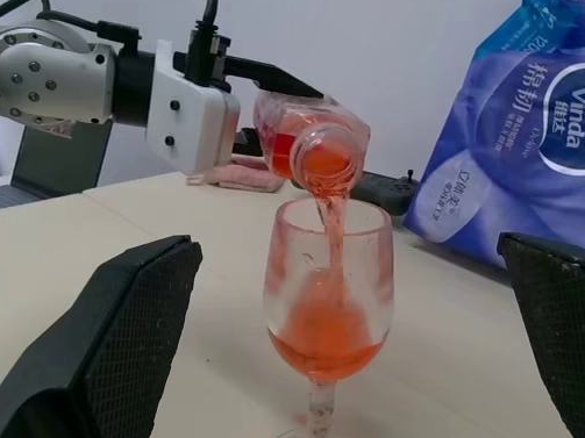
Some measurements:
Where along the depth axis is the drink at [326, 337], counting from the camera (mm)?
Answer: 223 millimeters
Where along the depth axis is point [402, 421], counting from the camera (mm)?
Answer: 327 millimeters
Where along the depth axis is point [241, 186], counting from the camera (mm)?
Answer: 788 millimeters
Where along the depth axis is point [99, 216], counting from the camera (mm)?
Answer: 652 millimeters
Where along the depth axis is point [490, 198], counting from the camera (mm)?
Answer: 526 millimeters
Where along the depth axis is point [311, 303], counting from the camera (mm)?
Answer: 223 millimeters
